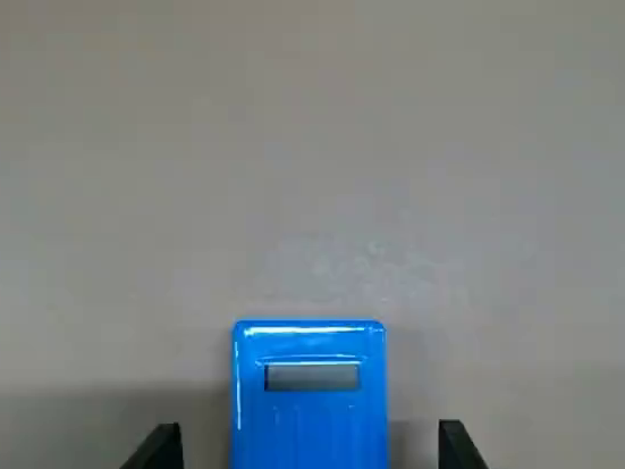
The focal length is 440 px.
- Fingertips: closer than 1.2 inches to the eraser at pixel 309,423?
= Yes
